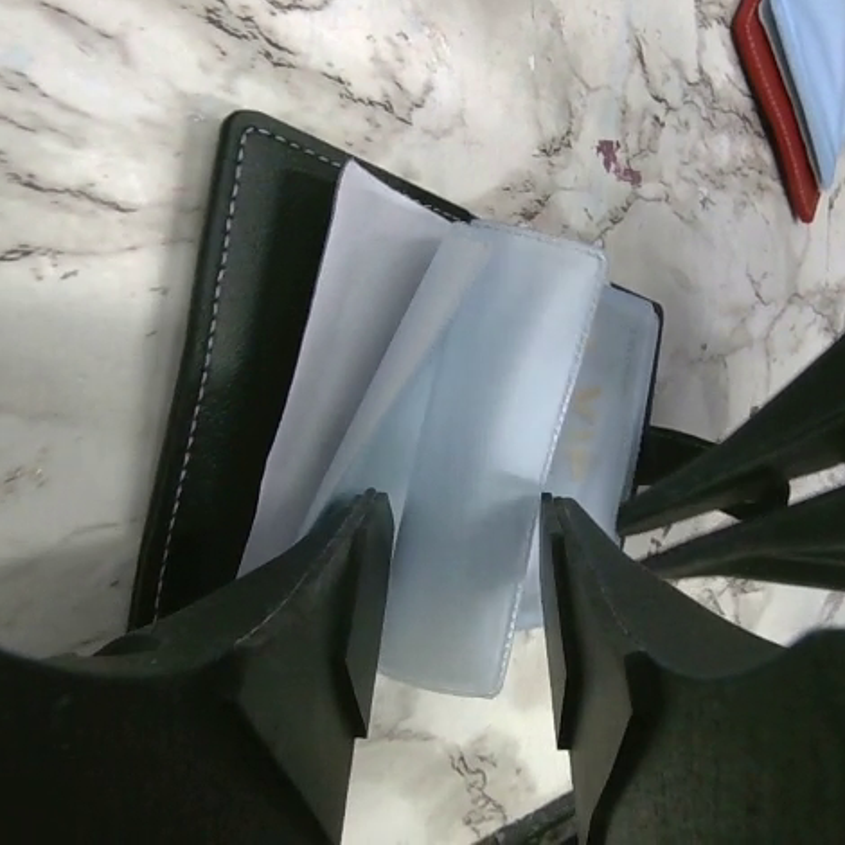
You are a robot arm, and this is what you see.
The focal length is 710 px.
- If someone blew on the red wallet from the side facing the middle of the photo, which way would it drift in the image, right or left?
[A] left [B] right
- B
- If a grasp were aimed at the exact centre of this view, on which side of the gripper would the black card holder at <275, 175> be, right or left?
[A] right [B] left
- B
- Seen from the wrist camera, should the robot steer its gripper right or left to approach the red wallet?
[A] left [B] right
- B
